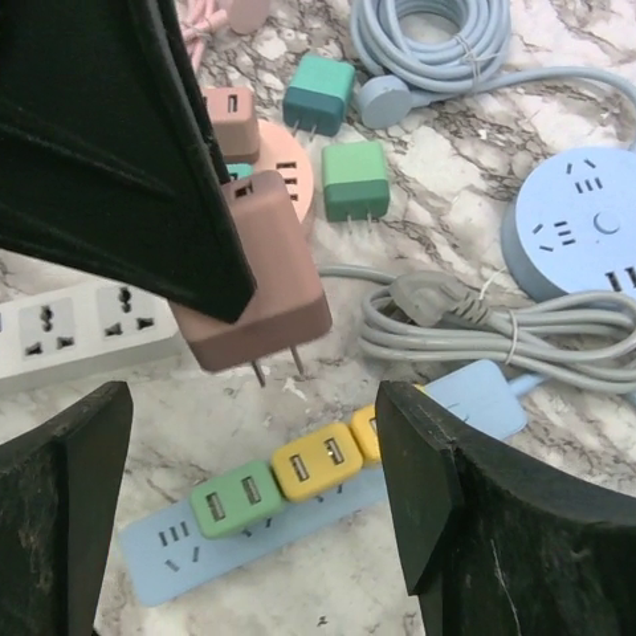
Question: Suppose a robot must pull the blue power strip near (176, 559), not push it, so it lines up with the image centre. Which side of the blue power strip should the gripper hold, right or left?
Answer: right

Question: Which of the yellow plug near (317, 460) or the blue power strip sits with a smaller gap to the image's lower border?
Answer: the blue power strip

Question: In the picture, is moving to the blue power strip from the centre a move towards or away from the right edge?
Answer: away from

